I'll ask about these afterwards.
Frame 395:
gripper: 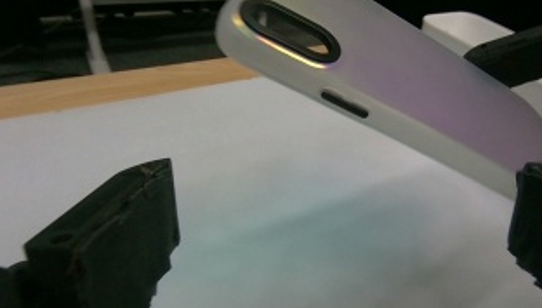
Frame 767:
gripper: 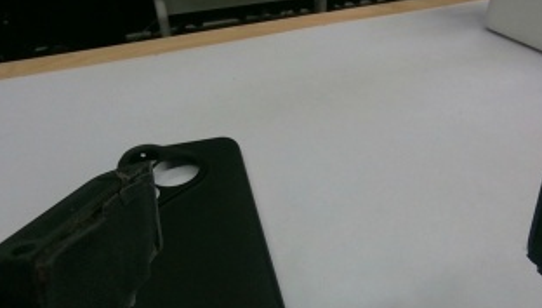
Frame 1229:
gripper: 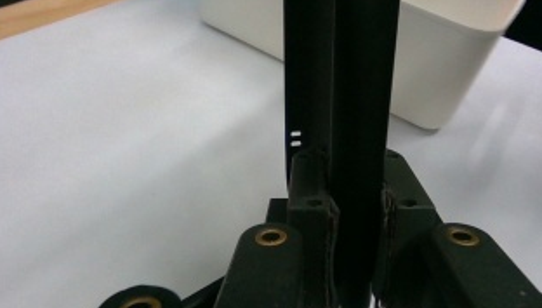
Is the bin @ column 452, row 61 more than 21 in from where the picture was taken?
no
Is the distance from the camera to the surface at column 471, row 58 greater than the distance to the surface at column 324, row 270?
yes
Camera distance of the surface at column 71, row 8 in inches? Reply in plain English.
Measured from the camera, the surface at column 71, row 8 is 17.0 in away.
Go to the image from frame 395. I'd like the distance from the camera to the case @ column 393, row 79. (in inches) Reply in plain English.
Along the camera's viewing axis, the case @ column 393, row 79 is 4.9 in out.
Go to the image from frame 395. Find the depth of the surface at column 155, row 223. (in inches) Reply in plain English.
The range from the camera to the surface at column 155, row 223 is 3.5 in.
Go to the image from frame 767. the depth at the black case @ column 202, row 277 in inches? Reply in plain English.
The black case @ column 202, row 277 is at a depth of 6.8 in.
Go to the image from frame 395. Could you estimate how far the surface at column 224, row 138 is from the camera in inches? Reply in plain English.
In camera coordinates, the surface at column 224, row 138 has a depth of 14.3 in.
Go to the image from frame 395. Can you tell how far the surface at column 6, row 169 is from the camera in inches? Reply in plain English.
The photo places the surface at column 6, row 169 at a depth of 12.0 in.
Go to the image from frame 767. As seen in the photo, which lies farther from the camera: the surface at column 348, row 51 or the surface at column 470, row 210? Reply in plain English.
Between the surface at column 348, row 51 and the surface at column 470, row 210, the one lying at greater depth is the surface at column 348, row 51.
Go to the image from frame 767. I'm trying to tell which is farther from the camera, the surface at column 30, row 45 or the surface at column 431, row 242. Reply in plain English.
Seen from the camera, of the surface at column 30, row 45 and the surface at column 431, row 242 the further one is the surface at column 30, row 45.
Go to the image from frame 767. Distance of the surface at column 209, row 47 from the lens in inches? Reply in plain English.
The z-distance from the camera to the surface at column 209, row 47 is 16.0 in.
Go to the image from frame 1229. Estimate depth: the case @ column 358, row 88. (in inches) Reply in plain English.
The estimated depth of the case @ column 358, row 88 from the camera is 2.8 in.
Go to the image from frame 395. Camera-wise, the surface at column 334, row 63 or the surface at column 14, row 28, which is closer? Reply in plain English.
Of the two, the surface at column 334, row 63 and the surface at column 14, row 28, the one nearest the camera is the surface at column 334, row 63.
